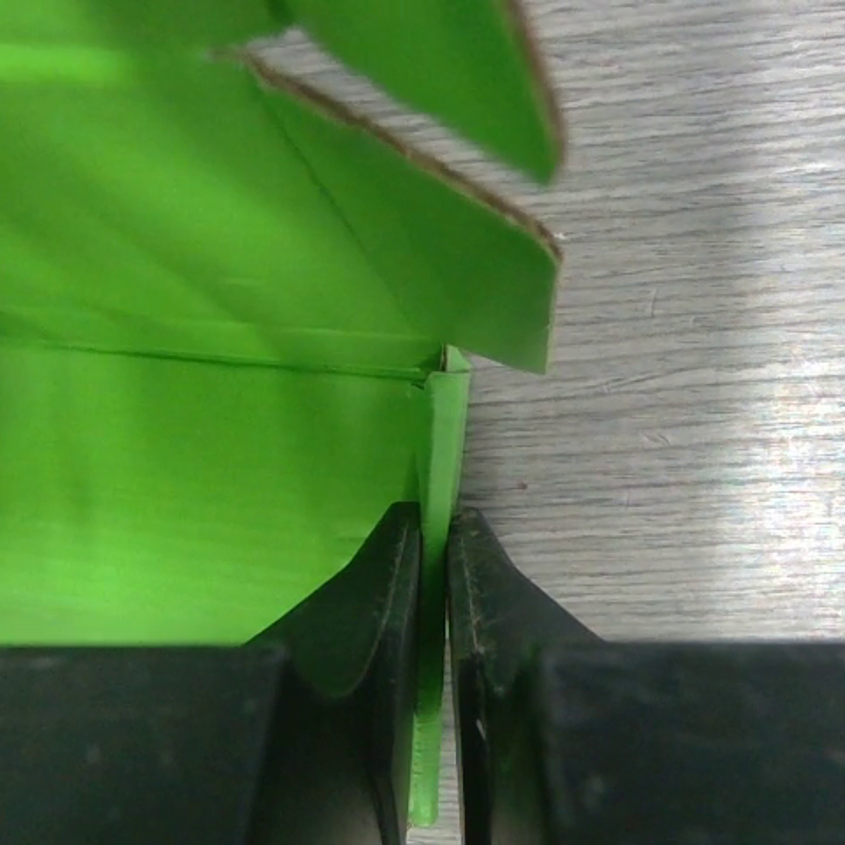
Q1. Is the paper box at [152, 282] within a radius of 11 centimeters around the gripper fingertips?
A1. yes

